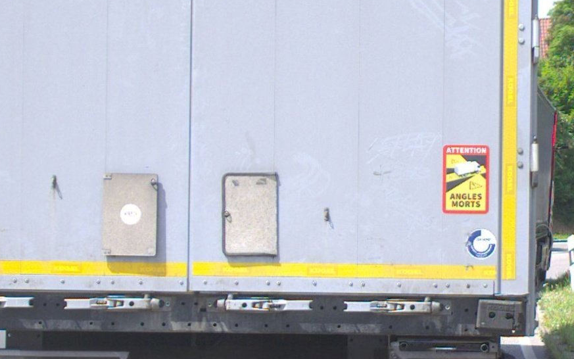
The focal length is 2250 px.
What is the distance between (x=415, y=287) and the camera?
8200mm

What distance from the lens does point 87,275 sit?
8283mm

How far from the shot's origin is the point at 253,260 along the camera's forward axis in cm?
854

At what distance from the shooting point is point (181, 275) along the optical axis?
27.1 feet

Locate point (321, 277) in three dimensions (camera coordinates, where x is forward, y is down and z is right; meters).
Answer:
(8.22, 0.35, 0.12)

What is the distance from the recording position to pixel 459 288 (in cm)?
818

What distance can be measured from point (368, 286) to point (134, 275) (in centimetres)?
86

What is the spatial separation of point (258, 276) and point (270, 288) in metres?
0.18

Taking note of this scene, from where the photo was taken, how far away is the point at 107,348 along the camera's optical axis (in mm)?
10163

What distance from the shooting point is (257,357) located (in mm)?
13825

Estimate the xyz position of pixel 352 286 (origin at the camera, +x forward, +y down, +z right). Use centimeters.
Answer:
(822, 39, 24)

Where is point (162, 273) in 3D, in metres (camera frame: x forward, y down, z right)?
(8.25, 0.34, -0.46)

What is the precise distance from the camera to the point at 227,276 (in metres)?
8.25

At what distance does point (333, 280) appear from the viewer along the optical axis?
8.22 m
